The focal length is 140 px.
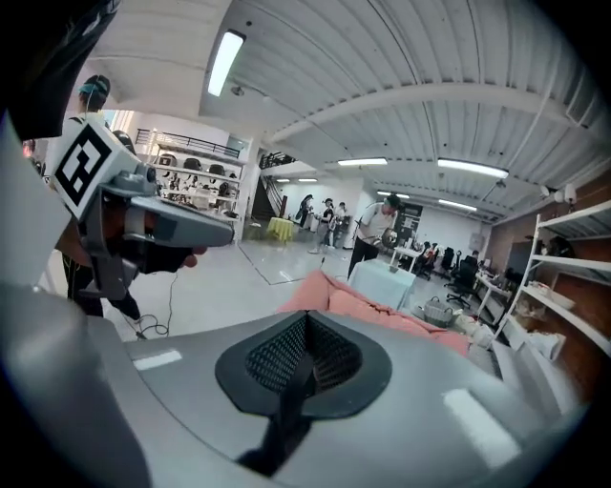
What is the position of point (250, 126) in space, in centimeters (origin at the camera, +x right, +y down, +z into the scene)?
(-140.0, -281.4, 283.6)

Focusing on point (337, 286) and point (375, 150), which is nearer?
point (337, 286)

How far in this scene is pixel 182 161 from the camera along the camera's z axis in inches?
83.80

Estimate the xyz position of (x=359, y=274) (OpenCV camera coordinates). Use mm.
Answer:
(575, 381, 1528)

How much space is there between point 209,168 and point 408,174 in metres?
5.019

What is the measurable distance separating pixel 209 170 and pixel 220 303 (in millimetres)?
2634

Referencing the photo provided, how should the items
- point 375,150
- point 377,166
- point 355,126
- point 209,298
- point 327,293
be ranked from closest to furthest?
1. point 327,293
2. point 209,298
3. point 355,126
4. point 375,150
5. point 377,166

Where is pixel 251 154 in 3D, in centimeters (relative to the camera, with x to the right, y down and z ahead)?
(-138.6, -212.7, 310.9)

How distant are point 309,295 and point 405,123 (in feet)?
9.335

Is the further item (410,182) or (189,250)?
(410,182)

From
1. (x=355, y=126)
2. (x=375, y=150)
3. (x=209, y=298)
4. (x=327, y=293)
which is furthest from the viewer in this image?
(x=375, y=150)

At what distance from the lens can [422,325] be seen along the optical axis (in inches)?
13.26

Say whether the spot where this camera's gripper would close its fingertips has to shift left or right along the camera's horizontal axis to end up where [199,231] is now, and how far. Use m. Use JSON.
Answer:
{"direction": "left", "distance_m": 0.094}

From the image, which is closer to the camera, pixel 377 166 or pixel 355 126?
pixel 355 126

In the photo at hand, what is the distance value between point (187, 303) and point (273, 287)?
1.088 metres

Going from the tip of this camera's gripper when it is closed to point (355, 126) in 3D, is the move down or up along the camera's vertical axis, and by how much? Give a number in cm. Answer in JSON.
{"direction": "up", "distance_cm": 221.2}

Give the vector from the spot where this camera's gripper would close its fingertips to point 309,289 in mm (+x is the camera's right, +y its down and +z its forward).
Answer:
(14, 123, 401)

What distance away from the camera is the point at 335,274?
2827 millimetres

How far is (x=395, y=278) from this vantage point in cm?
128.6

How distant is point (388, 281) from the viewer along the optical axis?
129.4 cm

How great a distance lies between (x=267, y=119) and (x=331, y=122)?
1.401 meters

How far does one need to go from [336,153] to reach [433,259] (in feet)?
14.022

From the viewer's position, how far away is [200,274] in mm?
1758

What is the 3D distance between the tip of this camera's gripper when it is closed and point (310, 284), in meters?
0.432

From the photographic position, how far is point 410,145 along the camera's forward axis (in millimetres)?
2147

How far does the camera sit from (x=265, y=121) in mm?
2605

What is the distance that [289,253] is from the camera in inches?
135.42
